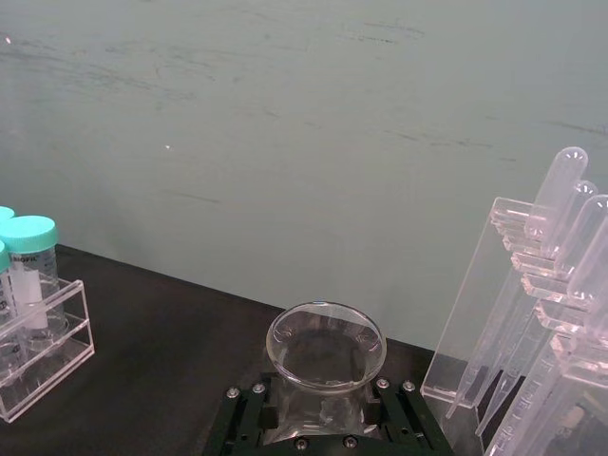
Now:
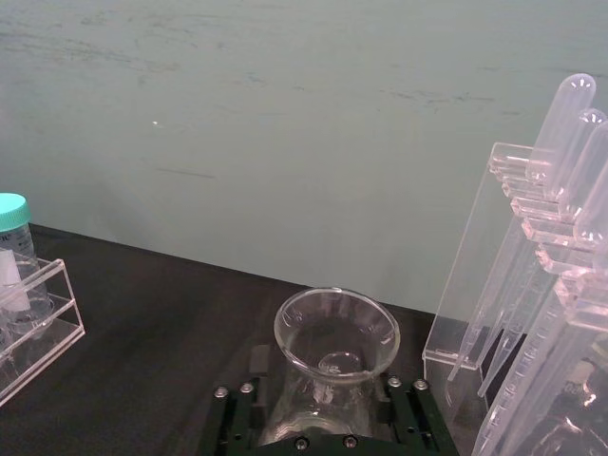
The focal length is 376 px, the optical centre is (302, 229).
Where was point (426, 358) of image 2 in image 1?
[424, 394]
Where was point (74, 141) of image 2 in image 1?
[86, 159]
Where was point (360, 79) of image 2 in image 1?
[368, 119]
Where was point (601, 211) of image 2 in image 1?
[592, 274]
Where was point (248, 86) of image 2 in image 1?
[260, 119]
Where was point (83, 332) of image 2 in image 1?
[92, 352]
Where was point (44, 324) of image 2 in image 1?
[58, 342]
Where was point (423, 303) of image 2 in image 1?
[422, 338]
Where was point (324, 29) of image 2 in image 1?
[336, 72]
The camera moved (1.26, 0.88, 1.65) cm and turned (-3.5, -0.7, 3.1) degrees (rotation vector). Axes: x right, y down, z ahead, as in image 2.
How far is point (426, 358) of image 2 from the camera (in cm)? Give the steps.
In image 1: (424, 394)
Lens distortion: small
Without the rotation = (424, 394) rotated by (3.5, 0.7, -3.1) degrees = (434, 361)
Disparity in x = 434 − 426 = 8 px, too small to triangulate
Depth by eye ≈ 31.2 cm
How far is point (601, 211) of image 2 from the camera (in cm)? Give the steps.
In image 1: (592, 274)
Lens distortion: small
Without the rotation = (592, 274) rotated by (3.5, 0.7, -3.1) degrees = (600, 235)
Disparity in y = 235 − 211 = 24 px
Pixels from centre = 235 − 229 = 6 px
Depth = (focal length × move down − pixels from centre × move ahead) ÷ disparity = (376 × 0.88 − 6 × 1.65) ÷ 24 = (330.88 − 9.9) ÷ 24 = 320.98 ÷ 24 = 13.4 cm
